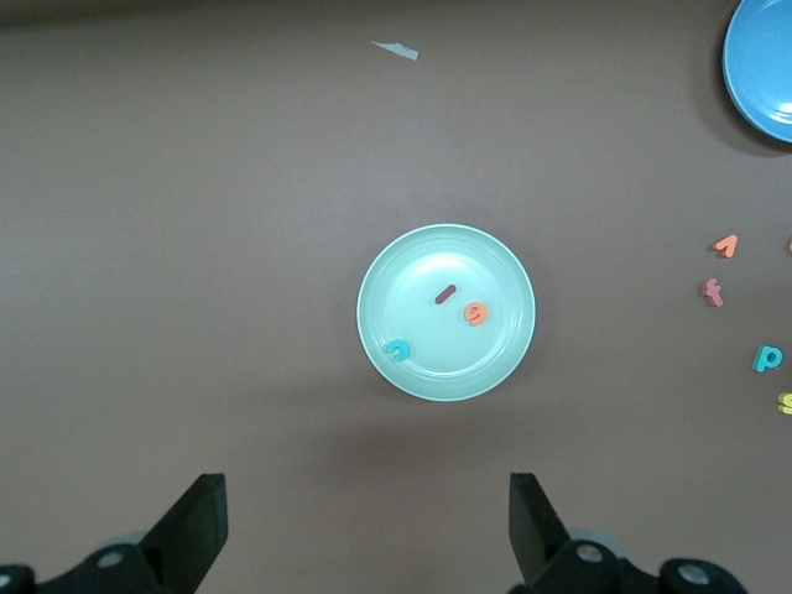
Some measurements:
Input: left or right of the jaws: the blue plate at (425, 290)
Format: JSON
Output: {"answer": "right"}
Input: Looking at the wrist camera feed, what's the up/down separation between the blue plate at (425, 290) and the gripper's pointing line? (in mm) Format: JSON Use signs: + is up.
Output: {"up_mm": 42}
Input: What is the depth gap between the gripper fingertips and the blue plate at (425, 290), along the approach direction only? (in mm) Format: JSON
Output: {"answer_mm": 388}
